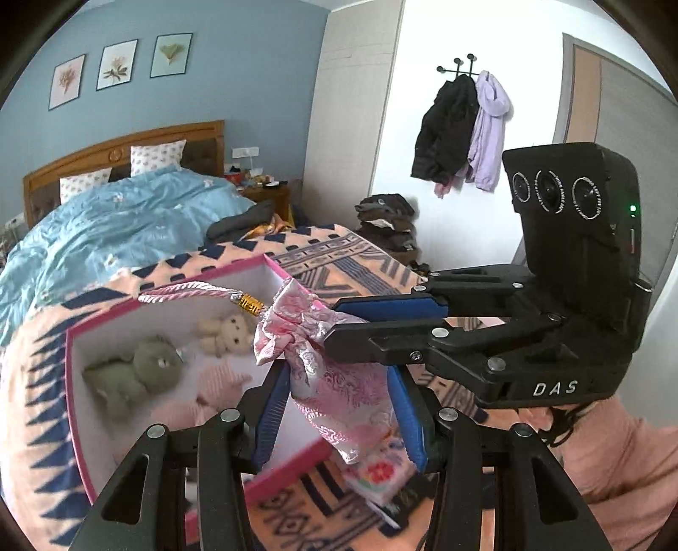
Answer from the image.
[request] Find the difference in distance from the camera, point (x=323, y=88) versus point (x=376, y=498). Report lengths in millimetres. Tell me briefly.
[reply] The camera's distance to point (x=323, y=88) is greater than its distance to point (x=376, y=498) by 1615 mm.
[request] Which would the camera see as farther away: point (x=244, y=93) or point (x=365, y=474)? Tell me briefly.
[reply] Of point (x=244, y=93) and point (x=365, y=474), the camera is farther from point (x=244, y=93).
[request] between point (x=205, y=128) and point (x=156, y=273) which is further from camera
Tell me briefly.
[reply] Ranking point (x=205, y=128) and point (x=156, y=273) by depth, the farther comes out as point (x=205, y=128).
[request] i need the depth for point (x=434, y=300)
Report lengths in millimetres. Tell me briefly.
[reply] Looking through the camera, point (x=434, y=300) is about 131 mm away.
[request] I'd like to know the distance between point (x=434, y=300) and point (x=205, y=128). Report lengths in millimetres. Tell me briefly.
[reply] From point (x=434, y=300) to point (x=205, y=128) it is 2118 mm.
